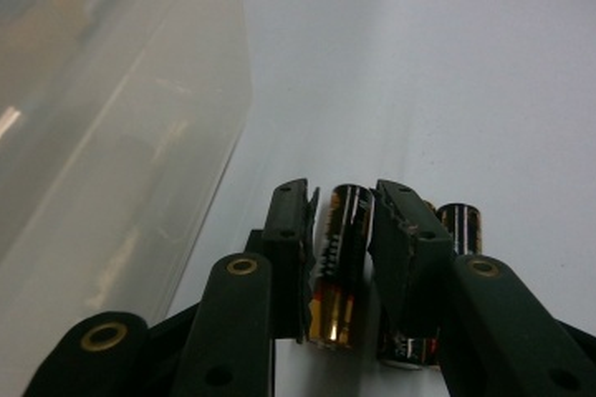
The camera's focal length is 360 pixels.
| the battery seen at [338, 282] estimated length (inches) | 1.8 |
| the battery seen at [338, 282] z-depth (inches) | 3.7 |
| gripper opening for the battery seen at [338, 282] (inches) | 0.5 |
